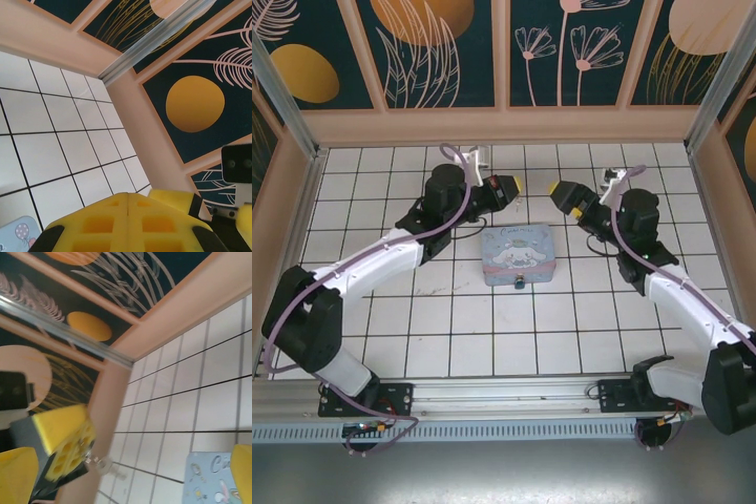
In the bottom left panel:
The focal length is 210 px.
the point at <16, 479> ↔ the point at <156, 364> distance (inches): 25.2
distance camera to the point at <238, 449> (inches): 3.4
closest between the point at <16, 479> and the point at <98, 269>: point at <16, 479>
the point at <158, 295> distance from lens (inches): 22.4
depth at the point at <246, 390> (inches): 13.9
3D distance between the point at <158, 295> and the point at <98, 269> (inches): 6.8
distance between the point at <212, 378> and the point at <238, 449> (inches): 15.0
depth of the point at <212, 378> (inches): 17.3
